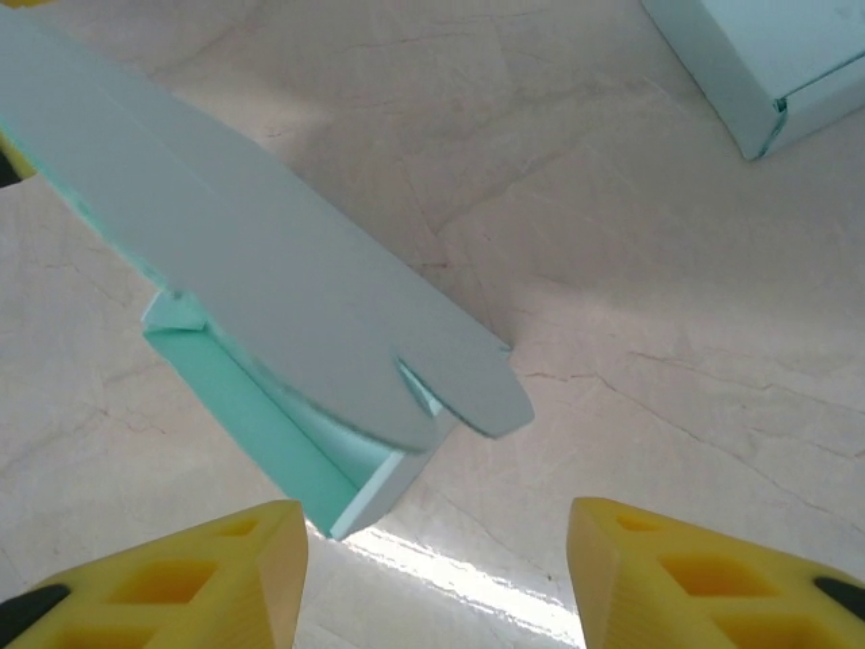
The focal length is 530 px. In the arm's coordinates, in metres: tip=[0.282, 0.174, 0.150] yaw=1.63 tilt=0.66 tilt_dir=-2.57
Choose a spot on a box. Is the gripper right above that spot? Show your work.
Box: at (776, 64)
Spot straight below the gripper: (552, 441)
Error right in the image ≈ 0.079 m
Error up in the image ≈ 0.123 m
Image right, in the arm's axes = (cos(yaw), sin(yaw)) = (cos(1.63), sin(1.63)) = (-0.059, 0.998)
Image up, in the arm's axes = (-sin(yaw), cos(yaw)) = (-0.998, -0.059)
Move = error right × image right + error up × image up = 0.079 × (-0.059, 0.998) + 0.123 × (-0.998, -0.059) = (-0.127, 0.072) m
Target = tip + move = (0.282, 0.174) + (-0.127, 0.072) = (0.155, 0.246) m
Length of the move = √((-0.127)² + 0.072²) = 0.146 m
Lined up (within 0.02 m)? 0.146 ≥ 0.02, so no
